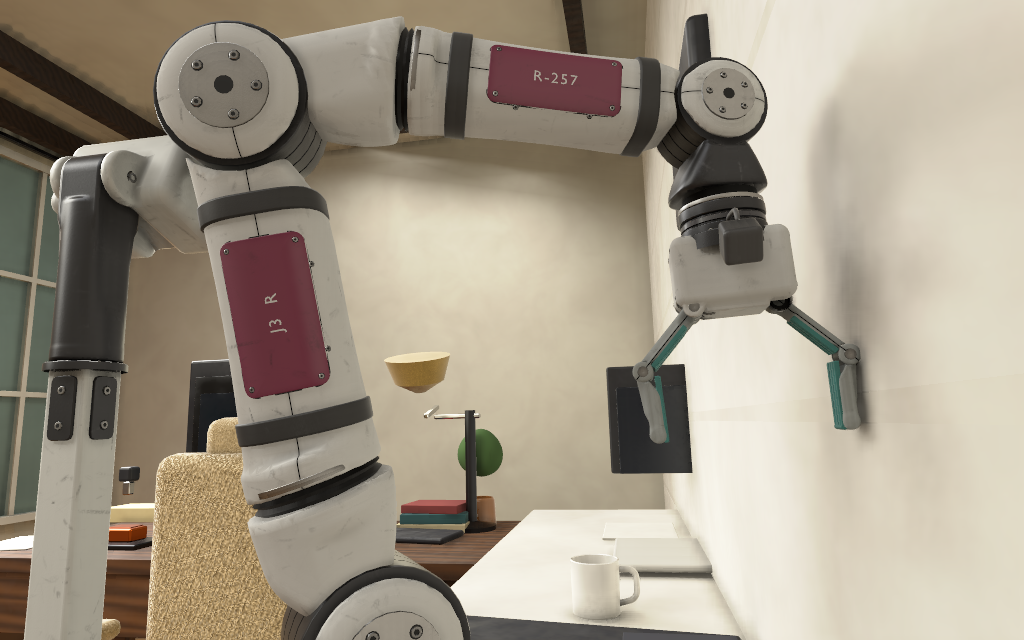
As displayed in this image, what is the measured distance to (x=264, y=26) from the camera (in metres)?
2.925

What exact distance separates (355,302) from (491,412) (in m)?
1.152

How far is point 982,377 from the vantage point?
11.26 inches

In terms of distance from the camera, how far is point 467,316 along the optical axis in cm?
388.5

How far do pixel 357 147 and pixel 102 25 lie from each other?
1.592m

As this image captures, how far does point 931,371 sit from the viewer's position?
0.334 metres

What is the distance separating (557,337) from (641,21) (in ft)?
5.765

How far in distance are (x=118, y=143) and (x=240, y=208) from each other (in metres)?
0.169

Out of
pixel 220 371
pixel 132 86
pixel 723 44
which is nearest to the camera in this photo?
pixel 723 44

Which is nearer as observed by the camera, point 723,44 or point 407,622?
point 407,622

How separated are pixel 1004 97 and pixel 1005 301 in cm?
8.5

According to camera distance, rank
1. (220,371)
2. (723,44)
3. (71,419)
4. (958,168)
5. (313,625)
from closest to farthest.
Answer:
(958,168) → (313,625) → (71,419) → (723,44) → (220,371)

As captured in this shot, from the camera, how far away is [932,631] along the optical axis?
1.147 feet

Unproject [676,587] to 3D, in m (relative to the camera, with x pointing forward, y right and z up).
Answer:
(1.300, 0.344, -0.559)

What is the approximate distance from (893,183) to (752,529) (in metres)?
0.640

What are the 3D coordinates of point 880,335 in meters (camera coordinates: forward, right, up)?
(0.397, 0.236, -0.010)

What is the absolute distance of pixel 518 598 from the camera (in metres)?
1.251

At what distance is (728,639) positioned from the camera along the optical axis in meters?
0.931

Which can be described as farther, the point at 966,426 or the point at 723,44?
the point at 723,44

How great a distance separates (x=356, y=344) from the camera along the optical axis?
13.100 ft

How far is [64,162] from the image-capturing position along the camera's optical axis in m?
0.458

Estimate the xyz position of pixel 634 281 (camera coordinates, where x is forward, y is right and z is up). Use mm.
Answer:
(3727, 734, 231)
